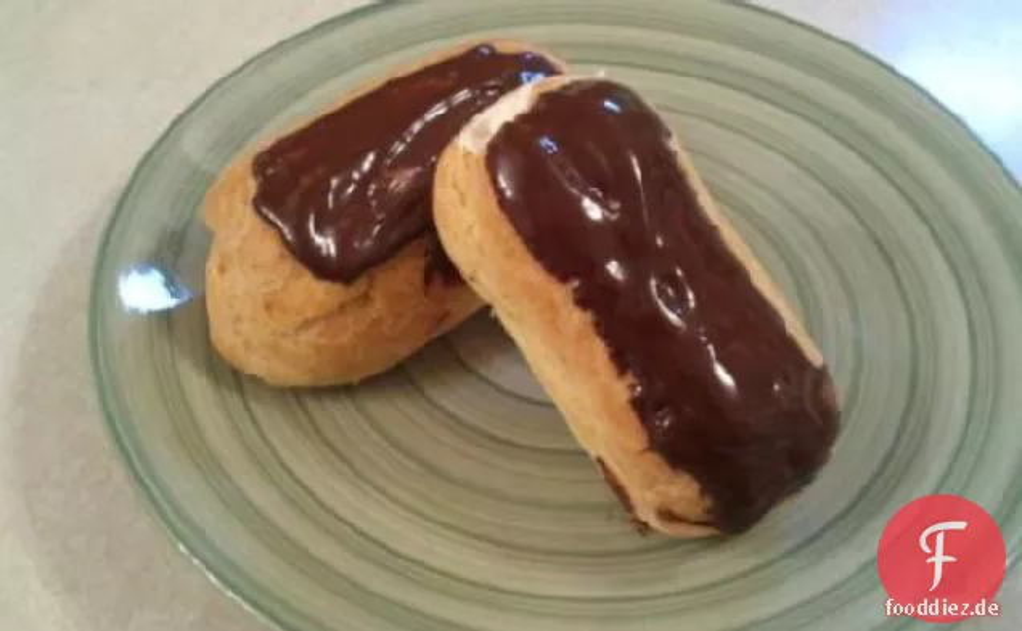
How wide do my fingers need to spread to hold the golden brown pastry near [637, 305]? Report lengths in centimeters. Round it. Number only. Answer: 6
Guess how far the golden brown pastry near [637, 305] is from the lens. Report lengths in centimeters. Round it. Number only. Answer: 41
